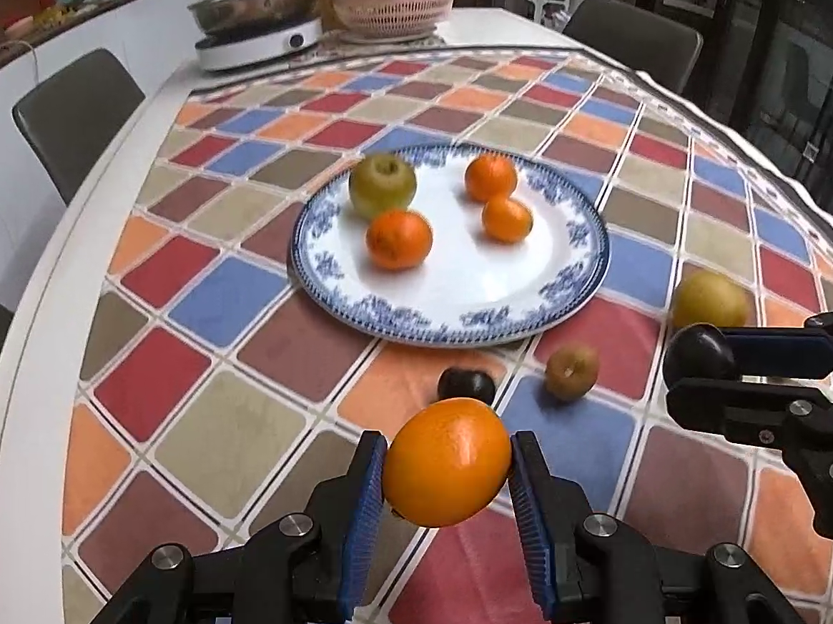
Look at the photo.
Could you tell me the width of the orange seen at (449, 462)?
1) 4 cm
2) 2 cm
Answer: 1)
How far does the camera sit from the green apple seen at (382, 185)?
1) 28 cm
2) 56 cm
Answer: 1)
